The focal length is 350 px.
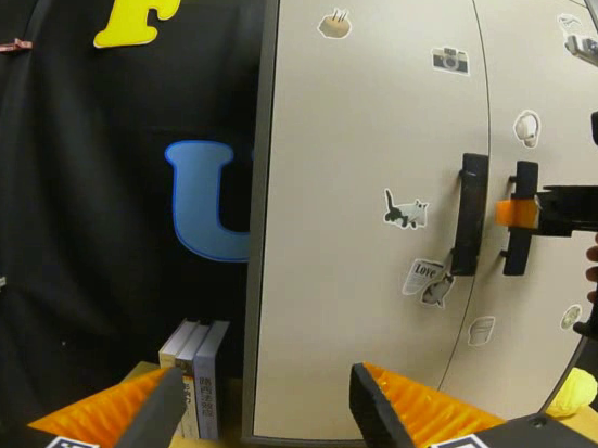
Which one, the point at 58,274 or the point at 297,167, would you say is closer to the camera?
the point at 297,167

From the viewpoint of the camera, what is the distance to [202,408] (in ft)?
1.78

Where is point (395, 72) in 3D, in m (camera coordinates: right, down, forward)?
(0.116, -0.196, 0.355)

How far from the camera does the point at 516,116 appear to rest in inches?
13.92

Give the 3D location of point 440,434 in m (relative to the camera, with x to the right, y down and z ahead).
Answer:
(0.046, 0.076, 0.084)

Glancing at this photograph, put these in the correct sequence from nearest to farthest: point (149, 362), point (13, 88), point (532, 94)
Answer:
point (532, 94) < point (13, 88) < point (149, 362)

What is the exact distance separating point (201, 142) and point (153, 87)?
0.21 meters

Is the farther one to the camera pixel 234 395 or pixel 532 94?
pixel 234 395

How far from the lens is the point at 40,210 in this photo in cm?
71.4

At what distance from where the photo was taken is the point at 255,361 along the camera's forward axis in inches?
16.28

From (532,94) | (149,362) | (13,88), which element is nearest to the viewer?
(532,94)

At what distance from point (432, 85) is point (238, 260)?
61.2cm

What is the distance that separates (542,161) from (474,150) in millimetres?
103

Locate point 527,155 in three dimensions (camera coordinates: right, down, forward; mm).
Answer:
(289, -92, 359)

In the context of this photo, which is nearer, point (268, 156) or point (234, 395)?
point (268, 156)

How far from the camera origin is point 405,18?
0.34 m

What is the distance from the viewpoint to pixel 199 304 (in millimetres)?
823

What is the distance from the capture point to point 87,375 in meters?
0.81

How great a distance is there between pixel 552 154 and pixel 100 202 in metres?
0.90

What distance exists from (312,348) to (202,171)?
1.767ft

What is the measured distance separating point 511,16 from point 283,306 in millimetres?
541

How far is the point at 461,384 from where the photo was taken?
412mm

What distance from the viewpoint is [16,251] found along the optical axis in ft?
2.28
